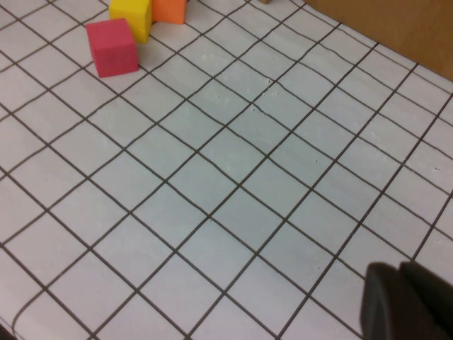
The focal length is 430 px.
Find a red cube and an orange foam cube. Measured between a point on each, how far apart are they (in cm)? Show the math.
Red cube: pixel (112, 44), depth ≈ 38.1 cm
Orange foam cube: pixel (167, 10), depth ≈ 44.5 cm
Difference across the image ≈ 6.8 cm
Depth difference = 44.5 − 38.1 = 6.4 cm
Straight-line distance = √(difference across the image² + depth difference²) = √(6.8² + 6.4²) = 9.3 cm
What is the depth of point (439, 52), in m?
0.438
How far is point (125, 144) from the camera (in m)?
0.369
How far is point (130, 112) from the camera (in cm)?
38.8
